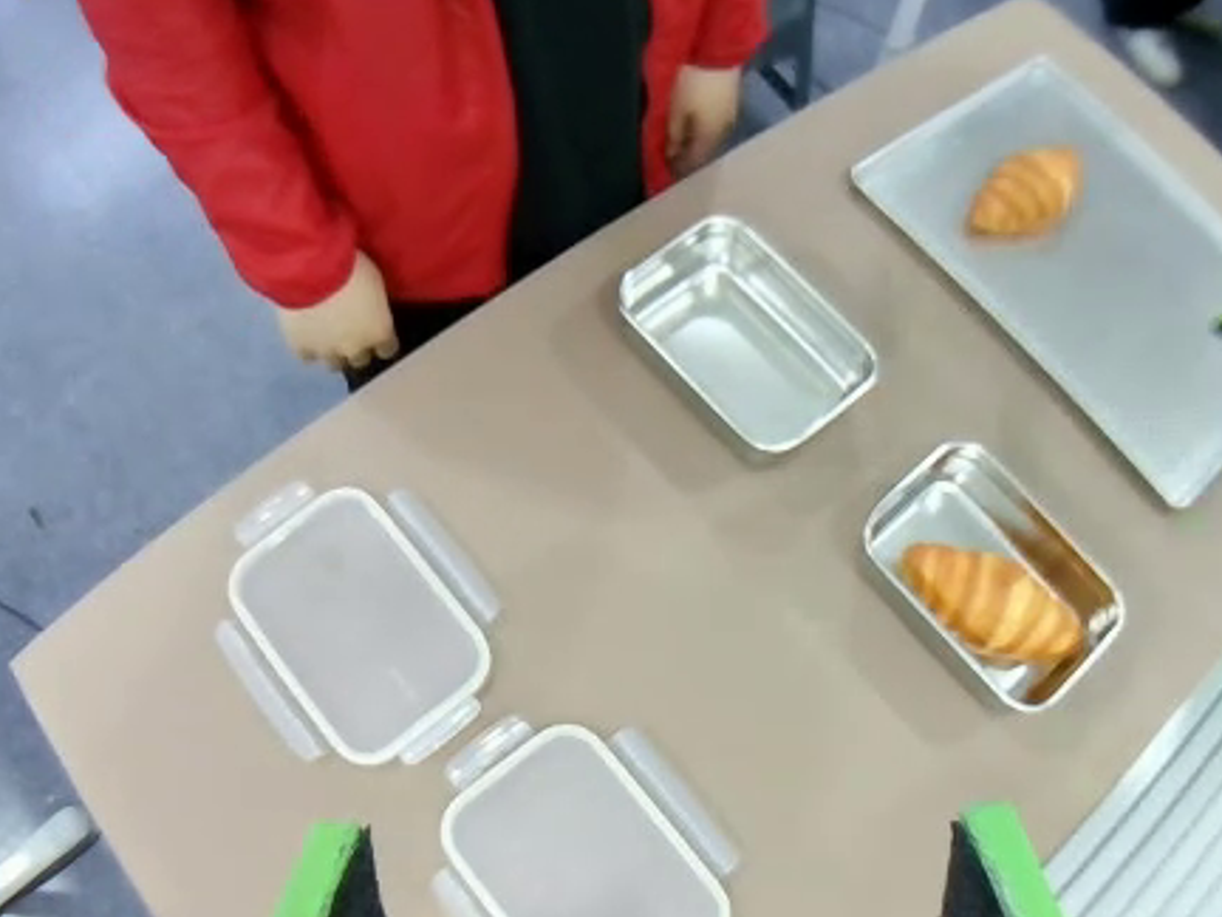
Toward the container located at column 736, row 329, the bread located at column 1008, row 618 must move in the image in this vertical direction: up.
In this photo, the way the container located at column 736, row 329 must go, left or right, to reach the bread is right.
